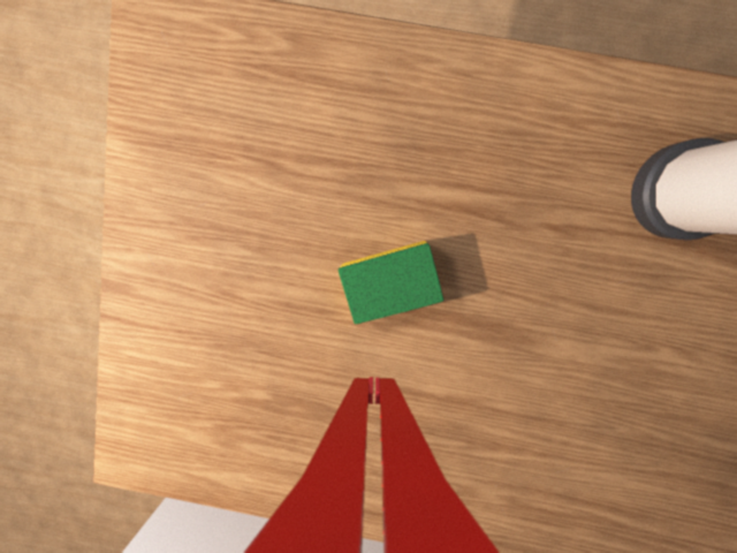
Input: Checking: how far is the sponge at (390, 282) from the surface at (82, 479), in meters?
Output: 1.713
Input: Find the depth of the sponge at (390, 282). Report lengths in meters.
Output: 0.333
Input: How far is the surface at (135, 212) from me, looking through this camera, in meters?
Output: 0.370
Input: How much distance separates the camera from the surface at (90, 442), in meters?
Output: 1.329
